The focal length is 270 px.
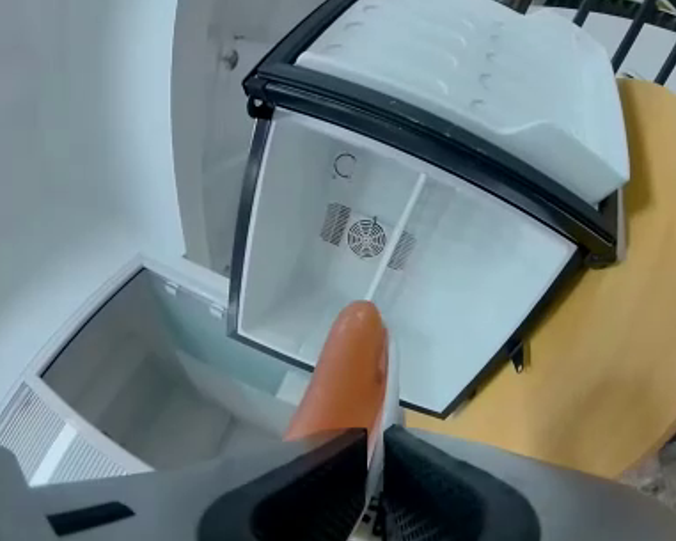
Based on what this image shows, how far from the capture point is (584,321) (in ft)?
0.830

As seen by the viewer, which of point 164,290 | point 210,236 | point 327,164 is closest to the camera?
point 327,164

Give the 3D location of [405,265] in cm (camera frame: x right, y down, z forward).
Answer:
(14.5, -1.3, 56.7)

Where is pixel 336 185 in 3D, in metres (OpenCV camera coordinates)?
(-0.006, -0.172, 0.538)

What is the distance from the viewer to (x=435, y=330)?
60.7 centimetres

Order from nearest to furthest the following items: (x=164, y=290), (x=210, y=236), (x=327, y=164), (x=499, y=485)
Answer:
(x=499, y=485) → (x=327, y=164) → (x=164, y=290) → (x=210, y=236)

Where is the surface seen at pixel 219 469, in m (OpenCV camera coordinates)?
(-0.037, 0.057, 0.065)

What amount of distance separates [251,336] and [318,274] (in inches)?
8.67

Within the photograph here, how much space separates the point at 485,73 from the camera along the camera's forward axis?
27.0 centimetres

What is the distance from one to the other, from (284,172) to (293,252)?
0.229 meters

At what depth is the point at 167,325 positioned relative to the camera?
1.872 meters

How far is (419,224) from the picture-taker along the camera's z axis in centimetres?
52.0

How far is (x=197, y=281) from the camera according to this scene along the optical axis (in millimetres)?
1601

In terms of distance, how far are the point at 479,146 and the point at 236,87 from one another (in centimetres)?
286.6

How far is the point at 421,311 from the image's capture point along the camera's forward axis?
1.969 ft

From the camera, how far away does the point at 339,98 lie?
0.817 feet

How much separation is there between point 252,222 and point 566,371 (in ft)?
1.544

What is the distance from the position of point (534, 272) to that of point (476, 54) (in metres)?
0.315

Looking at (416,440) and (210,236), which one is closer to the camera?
(416,440)

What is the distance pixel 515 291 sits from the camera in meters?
0.353

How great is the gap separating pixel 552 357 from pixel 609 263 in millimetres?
149

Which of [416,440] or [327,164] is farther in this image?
[327,164]
